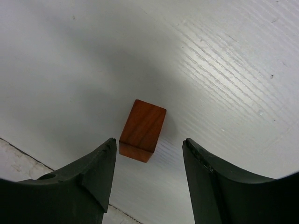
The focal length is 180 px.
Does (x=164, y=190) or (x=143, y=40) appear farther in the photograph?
(x=164, y=190)

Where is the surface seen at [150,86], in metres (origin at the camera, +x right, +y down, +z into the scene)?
(-0.001, -0.023, 0.158)

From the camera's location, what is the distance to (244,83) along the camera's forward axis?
0.15 metres

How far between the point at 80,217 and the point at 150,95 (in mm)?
108

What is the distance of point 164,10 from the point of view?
0.14 meters

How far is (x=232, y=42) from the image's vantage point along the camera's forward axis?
0.14m

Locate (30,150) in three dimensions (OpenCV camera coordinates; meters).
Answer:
(-0.124, 0.039, 0.187)

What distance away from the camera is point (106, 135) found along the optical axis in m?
0.17

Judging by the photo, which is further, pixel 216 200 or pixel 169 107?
pixel 169 107

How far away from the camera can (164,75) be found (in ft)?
0.51

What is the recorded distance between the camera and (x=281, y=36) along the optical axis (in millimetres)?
138

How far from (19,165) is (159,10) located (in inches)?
7.80

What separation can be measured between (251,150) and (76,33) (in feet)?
0.60

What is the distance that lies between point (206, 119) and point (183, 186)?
0.07m

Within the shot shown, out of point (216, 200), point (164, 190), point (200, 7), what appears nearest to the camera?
point (216, 200)

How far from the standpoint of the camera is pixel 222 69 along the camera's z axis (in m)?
0.15

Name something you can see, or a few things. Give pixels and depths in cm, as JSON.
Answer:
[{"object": "single reddish-brown block", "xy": [143, 130], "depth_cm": 15.2}]

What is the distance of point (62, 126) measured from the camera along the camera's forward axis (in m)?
0.18
